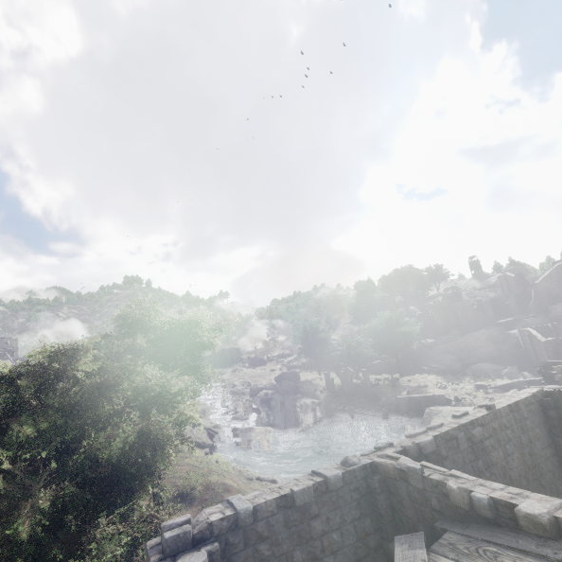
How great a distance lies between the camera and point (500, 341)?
5937cm

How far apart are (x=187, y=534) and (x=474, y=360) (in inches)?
2650

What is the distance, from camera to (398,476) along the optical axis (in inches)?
317

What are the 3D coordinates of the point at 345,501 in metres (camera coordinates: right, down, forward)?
(1.71, 5.84, 8.10)

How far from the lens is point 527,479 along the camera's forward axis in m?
11.4

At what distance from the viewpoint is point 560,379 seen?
29888 millimetres

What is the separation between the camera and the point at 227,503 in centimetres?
739

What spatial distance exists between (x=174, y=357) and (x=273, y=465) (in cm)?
1959

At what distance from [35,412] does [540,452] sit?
59.0 feet

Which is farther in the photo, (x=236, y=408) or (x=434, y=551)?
(x=236, y=408)

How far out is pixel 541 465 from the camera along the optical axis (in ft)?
39.0

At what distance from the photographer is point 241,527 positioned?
6.82m

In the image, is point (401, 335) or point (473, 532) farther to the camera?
point (401, 335)

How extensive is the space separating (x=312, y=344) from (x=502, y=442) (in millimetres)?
61531

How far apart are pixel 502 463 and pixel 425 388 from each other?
40710mm

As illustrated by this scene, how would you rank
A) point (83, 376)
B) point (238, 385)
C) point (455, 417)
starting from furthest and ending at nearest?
point (238, 385)
point (455, 417)
point (83, 376)

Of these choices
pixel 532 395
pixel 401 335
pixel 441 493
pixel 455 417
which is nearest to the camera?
pixel 441 493

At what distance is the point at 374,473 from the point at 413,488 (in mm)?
1259

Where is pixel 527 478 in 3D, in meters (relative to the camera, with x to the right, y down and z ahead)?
(9.15, 7.35, 11.39)

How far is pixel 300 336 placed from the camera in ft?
246

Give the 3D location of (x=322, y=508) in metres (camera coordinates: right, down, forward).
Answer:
(1.04, 5.77, 7.78)

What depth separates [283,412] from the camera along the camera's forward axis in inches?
2057

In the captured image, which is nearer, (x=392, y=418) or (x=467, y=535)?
(x=467, y=535)
